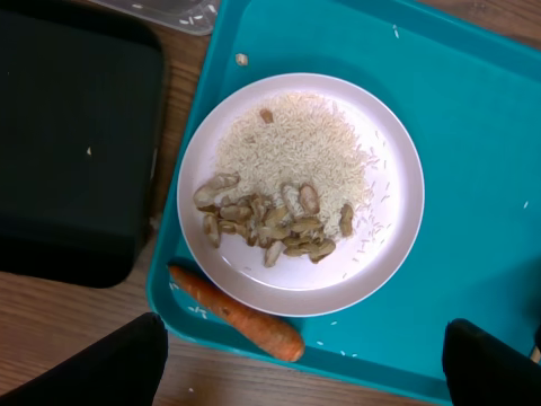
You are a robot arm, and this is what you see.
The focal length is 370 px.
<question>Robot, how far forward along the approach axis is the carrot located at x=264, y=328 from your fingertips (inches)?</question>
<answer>The approach-axis offset between the TCP and the carrot located at x=264, y=328 is 5.8 inches.</answer>
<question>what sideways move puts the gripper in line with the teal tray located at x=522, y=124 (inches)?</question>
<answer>The horizontal offset in the image from the tool tip to the teal tray located at x=522, y=124 is 7.0 inches to the right.</answer>
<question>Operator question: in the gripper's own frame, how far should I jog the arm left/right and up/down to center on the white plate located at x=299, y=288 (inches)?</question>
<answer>The sideways and vertical offset from the gripper's axis to the white plate located at x=299, y=288 is 0.2 inches to the left and 5.0 inches down.</answer>
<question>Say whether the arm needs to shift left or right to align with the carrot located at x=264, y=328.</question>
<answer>For alignment with the carrot located at x=264, y=328, the direction of travel is left.</answer>
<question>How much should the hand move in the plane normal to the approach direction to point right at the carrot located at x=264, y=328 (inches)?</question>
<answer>Aligning the claw with the carrot located at x=264, y=328 in gripper coordinates takes 1.3 inches to the left and 5.7 inches down.</answer>
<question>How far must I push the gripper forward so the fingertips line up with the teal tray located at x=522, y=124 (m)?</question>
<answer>Measured along the approach axis, the fingertips are short of the teal tray located at x=522, y=124 by 0.226 metres.</answer>
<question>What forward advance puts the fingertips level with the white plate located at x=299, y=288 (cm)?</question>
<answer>Along the gripper's pointing direction, the white plate located at x=299, y=288 lies ahead of the fingertips by 17.5 centimetres.</answer>
